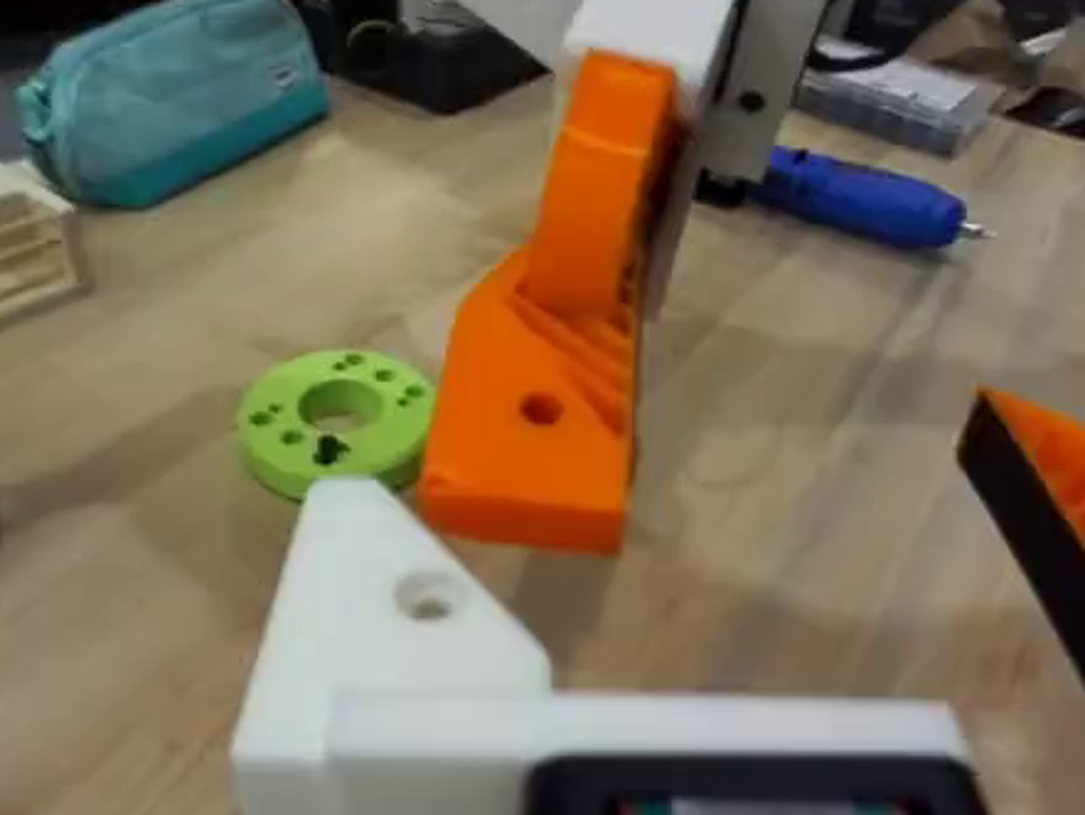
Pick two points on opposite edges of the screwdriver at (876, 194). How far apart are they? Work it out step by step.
True size ≈ 4.5 cm
Edge pixels: (864, 238), (883, 171)
Apparent size = √((883 - 864)² + (238 - 171)²) = 70 px
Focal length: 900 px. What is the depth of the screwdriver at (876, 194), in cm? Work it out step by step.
Depth = focal length · true size / apparent size = 900 · 4.5 / 70 = 57.9 cm
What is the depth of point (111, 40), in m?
0.54
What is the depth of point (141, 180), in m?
0.56
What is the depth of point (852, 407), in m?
0.47
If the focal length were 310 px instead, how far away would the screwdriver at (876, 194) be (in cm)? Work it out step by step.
Depth = focal length · true size / apparent size = 310 · 4.5 / 70 = 19.9 cm
